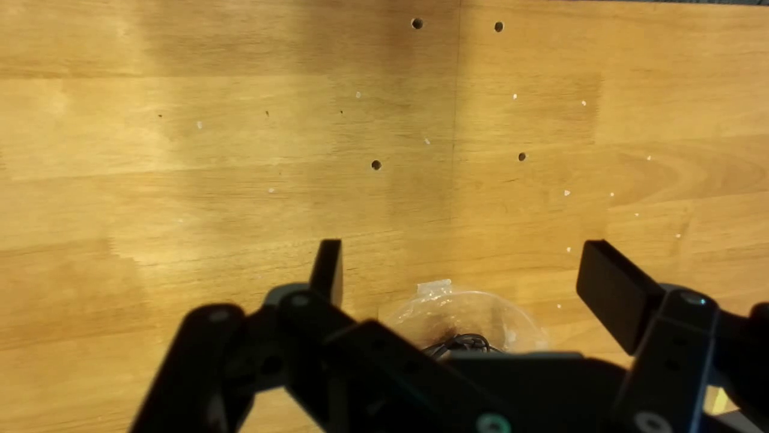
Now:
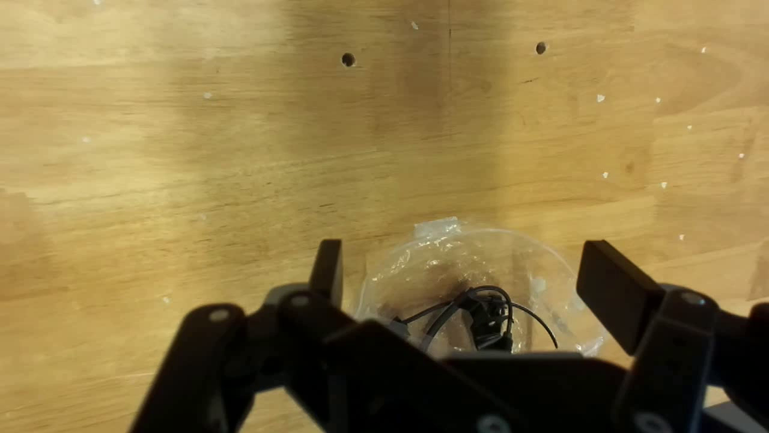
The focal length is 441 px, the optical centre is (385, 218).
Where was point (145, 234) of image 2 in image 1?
[215, 288]
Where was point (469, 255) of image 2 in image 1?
[458, 309]
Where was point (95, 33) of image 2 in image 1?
[195, 147]
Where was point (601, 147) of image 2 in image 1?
[566, 229]
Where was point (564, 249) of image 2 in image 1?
[534, 305]
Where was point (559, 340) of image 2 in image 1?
hidden
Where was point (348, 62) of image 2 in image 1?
[376, 167]
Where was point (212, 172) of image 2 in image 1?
[269, 244]
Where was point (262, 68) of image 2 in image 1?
[312, 171]
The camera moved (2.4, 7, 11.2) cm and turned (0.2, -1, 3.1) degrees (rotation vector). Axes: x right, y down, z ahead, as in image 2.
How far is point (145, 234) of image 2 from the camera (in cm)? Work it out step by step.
Match in image 1: (215, 288)
Lens distortion: small
Corrected for the turn = (215, 288) rotated by (-0.2, 1, -3.1) degrees = (228, 298)
Parallax in x = 228 - 145 = 83 px
Pixels from centre = 228 - 385 = -157 px
Depth = (focal length * move right - pixels from centre * move ahead) / parallax = (441 * 2.4 - (-157) * 11.2) / 83 = (1058.4 - (-1758.4)) / 83 = 2816.8 / 83 = 33.9 cm
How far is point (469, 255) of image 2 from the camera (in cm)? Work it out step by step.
Match in image 1: (458, 309)
Lens distortion: small
Corrected for the turn = (458, 309) rotated by (-0.2, 1, -3.1) degrees = (471, 307)
Parallax in y = 307 - 255 = 52 px
Pixels from centre = 307 - 218 = 89 px
Depth = (focal length * move down - pixels from centre * move ahead) / parallax = (441 * 7 - 89 * 11.2) / 52 = (3087 - 996.8) / 52 = 2090.2 / 52 = 40.2 cm
